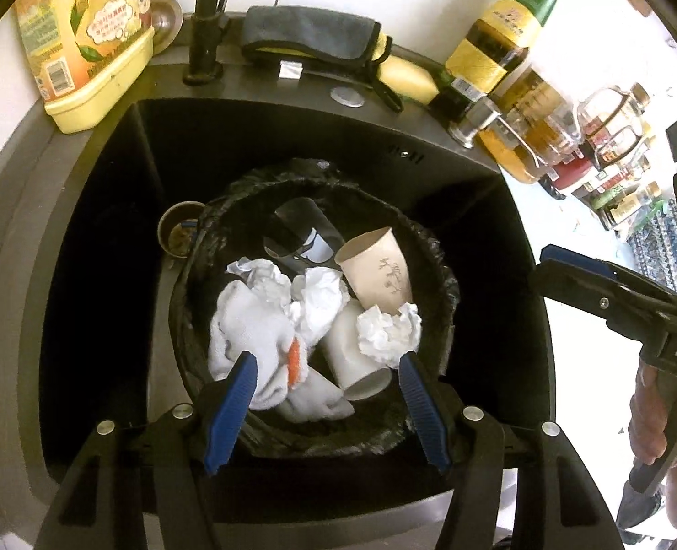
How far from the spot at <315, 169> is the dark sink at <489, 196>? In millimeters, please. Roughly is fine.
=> 211
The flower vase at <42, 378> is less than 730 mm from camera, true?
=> No flower vase in view.
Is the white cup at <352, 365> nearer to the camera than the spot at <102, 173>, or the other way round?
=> spot at <102, 173>
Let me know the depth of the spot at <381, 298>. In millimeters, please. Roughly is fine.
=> 274
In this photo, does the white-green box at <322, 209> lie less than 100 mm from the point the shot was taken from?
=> Not in frame.
